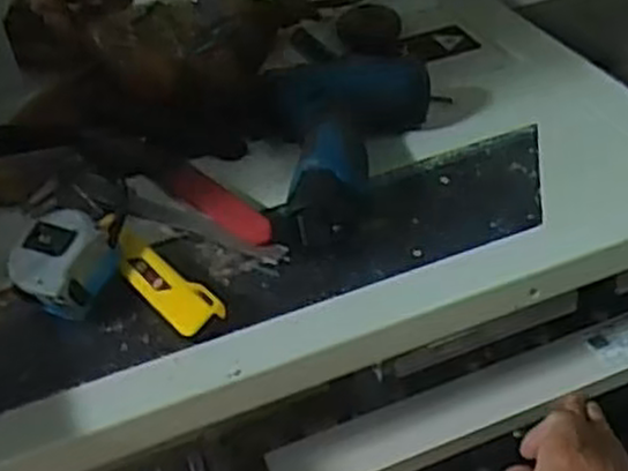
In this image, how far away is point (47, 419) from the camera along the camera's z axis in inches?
20.29

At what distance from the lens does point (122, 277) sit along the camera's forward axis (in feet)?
1.971

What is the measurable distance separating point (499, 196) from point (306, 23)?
34.0 cm

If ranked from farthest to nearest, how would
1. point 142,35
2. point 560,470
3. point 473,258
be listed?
point 142,35 > point 473,258 > point 560,470

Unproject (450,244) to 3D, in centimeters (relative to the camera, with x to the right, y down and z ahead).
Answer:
(9.5, 0.6, 60.6)

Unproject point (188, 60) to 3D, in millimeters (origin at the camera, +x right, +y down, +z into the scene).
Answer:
(-109, -152, 771)

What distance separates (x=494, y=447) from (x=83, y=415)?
0.929 ft

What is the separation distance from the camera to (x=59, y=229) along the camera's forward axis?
0.583m

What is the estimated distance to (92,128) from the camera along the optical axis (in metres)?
0.754

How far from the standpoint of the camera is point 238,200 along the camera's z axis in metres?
0.668

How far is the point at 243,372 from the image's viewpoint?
533 millimetres

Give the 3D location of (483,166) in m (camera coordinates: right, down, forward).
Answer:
(0.131, -0.053, 0.673)

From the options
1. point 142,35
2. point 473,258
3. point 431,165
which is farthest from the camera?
point 142,35

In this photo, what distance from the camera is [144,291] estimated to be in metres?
0.582

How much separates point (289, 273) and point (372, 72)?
19.1cm

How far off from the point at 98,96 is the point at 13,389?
306 mm

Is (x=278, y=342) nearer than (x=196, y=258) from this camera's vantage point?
Yes

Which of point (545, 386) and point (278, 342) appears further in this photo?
point (545, 386)

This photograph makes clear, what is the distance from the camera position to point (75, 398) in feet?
1.713

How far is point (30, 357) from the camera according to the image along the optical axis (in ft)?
1.885

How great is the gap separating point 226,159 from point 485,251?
227 millimetres

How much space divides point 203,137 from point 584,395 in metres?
0.361

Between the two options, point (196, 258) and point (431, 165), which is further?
point (431, 165)
